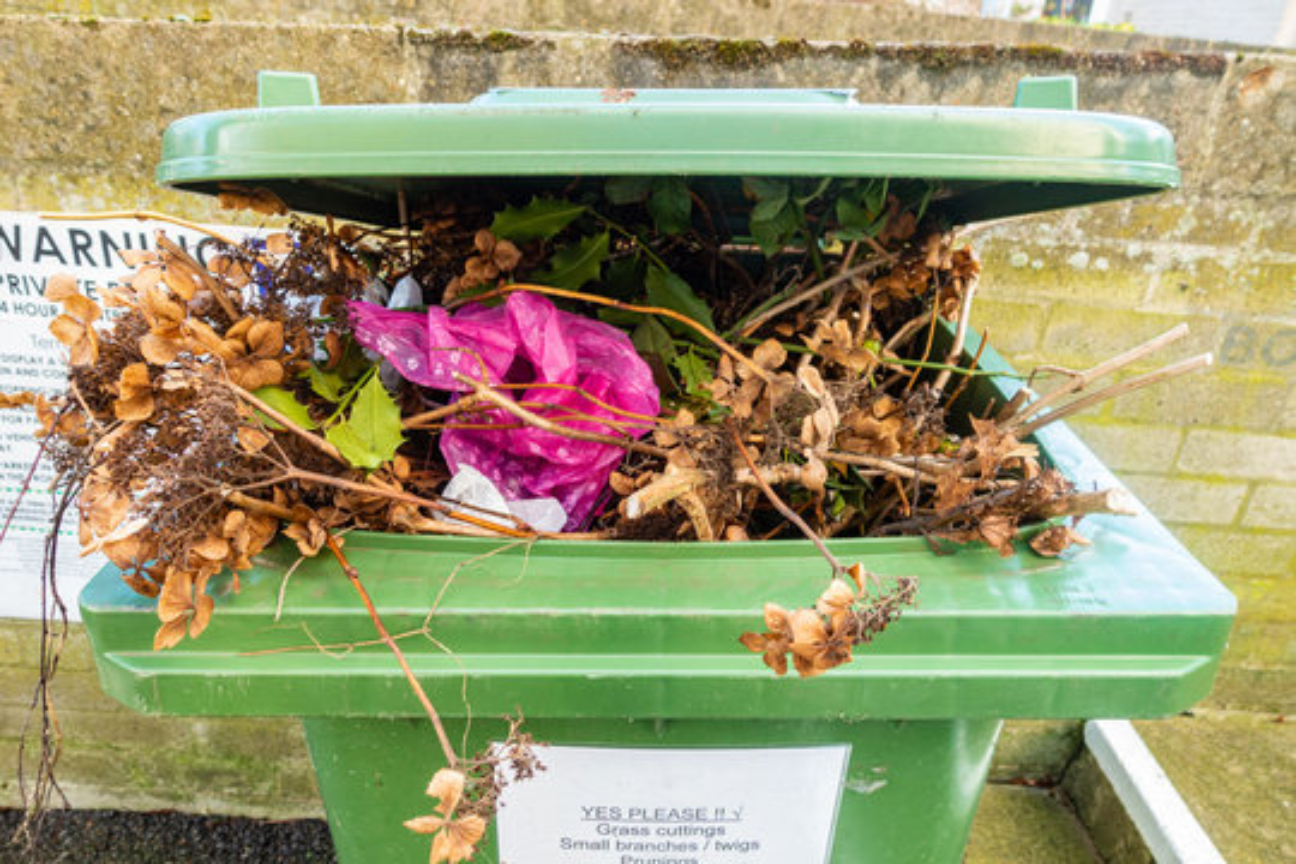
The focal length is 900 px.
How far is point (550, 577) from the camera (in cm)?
50.8
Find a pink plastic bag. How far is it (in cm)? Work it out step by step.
Location: (534, 363)
Edge pixels: (349, 303), (639, 435)
Size in the image = sqrt((639 - 349)^2 + (435 - 303)^2) = 319 px
Physical size: about 20.0 cm
Depth = focal length * physical size / size in the image = 900 * 20.0 / 319 = 56.4 cm
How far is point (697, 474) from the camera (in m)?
0.50
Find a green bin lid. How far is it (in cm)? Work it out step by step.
Location: (670, 145)
Edge pixels: (166, 145), (1167, 145)
Size in the image = 1167 - 166 = 1001 px
Physical size: about 48.3 cm
Depth = focal length * physical size / size in the image = 900 * 48.3 / 1001 = 43.4 cm
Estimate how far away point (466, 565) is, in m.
0.51
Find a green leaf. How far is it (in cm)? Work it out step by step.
Location: (534, 219)
Edge pixels: (490, 229), (584, 210)
Size in the image = sqrt((584 - 490)^2 + (229 - 210)^2) = 96 px
Physical size: about 6.5 cm
Depth = focal length * physical size / size in the image = 900 * 6.5 / 96 = 60.9 cm
